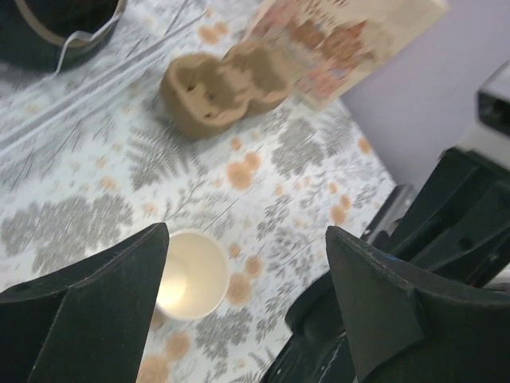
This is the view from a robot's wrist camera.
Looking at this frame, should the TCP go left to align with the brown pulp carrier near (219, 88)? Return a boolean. True
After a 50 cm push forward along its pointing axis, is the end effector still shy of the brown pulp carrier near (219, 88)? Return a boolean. False
